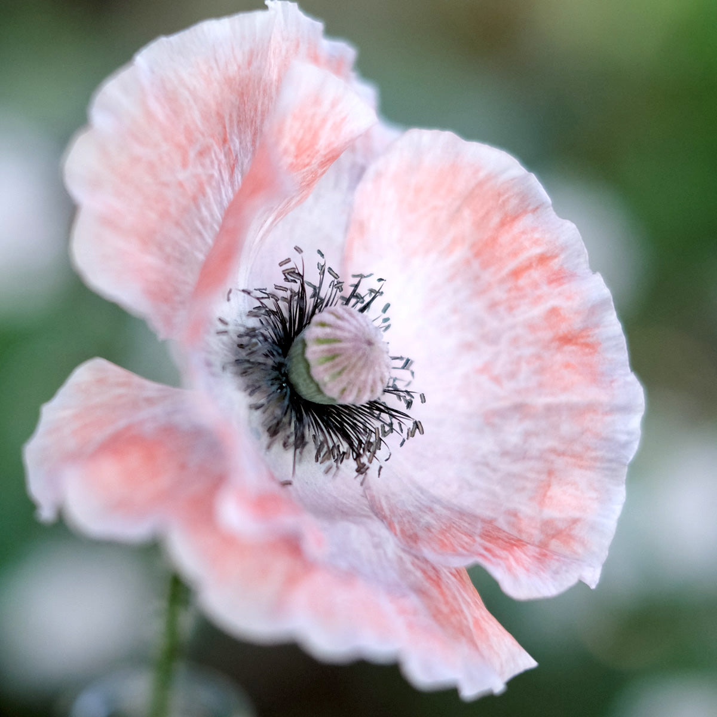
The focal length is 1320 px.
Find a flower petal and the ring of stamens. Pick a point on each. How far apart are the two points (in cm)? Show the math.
Flower petal: pixel (498, 367), depth ≈ 13.6 cm
Ring of stamens: pixel (277, 386), depth ≈ 13.5 cm
Gap across the image ≈ 2.3 cm
Depth gap = 13.6 − 13.5 = 0.1 cm
Total distance = √(gap across the image² + depth gap²) = √(2.3² + 0.1²) = 2.3 cm
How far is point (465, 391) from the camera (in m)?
0.138
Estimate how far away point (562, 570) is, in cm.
12.6
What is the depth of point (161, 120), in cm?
11.8
